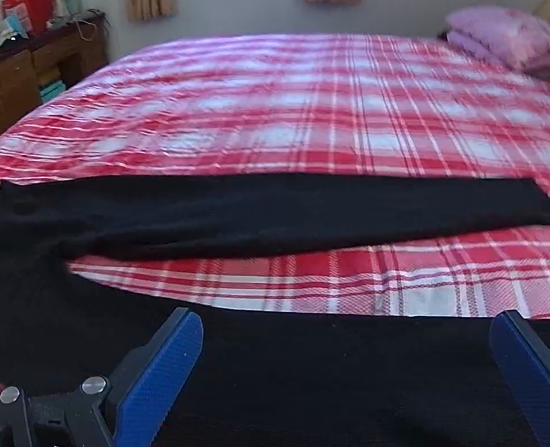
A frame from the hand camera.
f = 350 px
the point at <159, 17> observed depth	85.3 inches
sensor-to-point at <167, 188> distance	18.1 inches
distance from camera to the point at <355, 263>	12.6 inches
